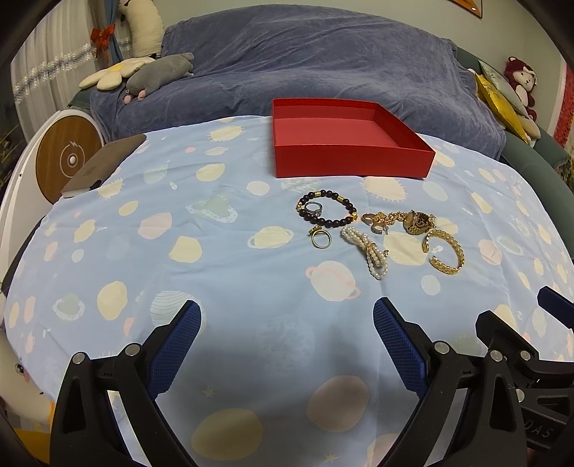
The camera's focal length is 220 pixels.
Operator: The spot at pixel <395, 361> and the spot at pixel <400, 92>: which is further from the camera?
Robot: The spot at pixel <400, 92>.
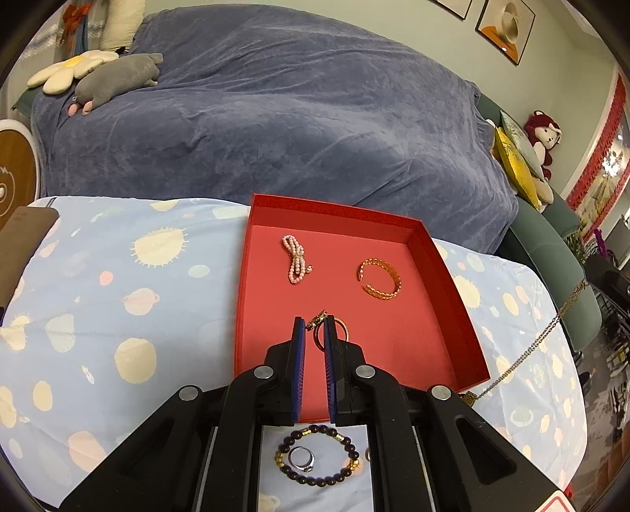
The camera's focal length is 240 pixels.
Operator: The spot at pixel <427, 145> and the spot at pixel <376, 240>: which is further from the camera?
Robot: The spot at pixel <427, 145>.
